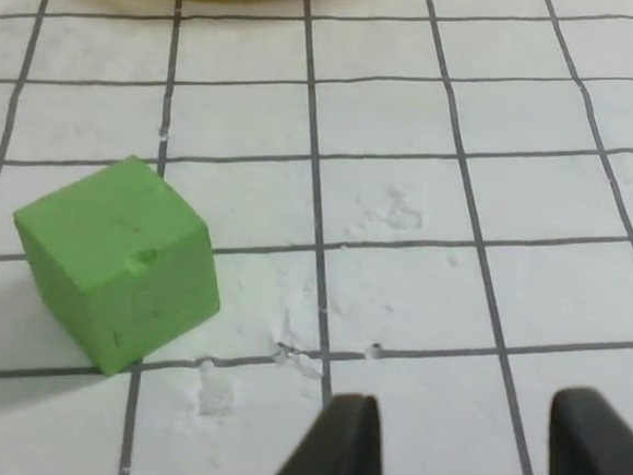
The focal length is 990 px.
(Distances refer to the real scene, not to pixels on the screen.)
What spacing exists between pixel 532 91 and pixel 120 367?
6.62 inches

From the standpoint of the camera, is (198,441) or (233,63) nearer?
(198,441)

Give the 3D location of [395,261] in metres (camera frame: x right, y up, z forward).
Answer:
(0.022, -0.007, 0.281)

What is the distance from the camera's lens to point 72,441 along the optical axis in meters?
0.24

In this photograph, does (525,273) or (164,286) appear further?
(525,273)

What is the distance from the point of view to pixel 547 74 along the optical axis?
0.34 m

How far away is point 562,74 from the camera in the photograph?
1.121 feet

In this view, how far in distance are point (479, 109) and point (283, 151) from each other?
2.69 inches

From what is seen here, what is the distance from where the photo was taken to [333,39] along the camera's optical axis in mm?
357

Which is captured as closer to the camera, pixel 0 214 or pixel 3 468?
pixel 3 468

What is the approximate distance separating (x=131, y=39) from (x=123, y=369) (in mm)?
144

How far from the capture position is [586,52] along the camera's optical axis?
1.149 ft

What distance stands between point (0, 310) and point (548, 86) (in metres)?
0.19

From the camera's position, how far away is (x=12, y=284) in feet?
0.91

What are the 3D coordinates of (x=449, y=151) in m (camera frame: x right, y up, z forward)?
(0.042, 0.028, 0.314)

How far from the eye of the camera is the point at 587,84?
33.7 centimetres

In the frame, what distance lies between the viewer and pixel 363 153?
31.4 centimetres

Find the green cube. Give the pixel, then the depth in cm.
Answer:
(119, 261), 23.5 cm
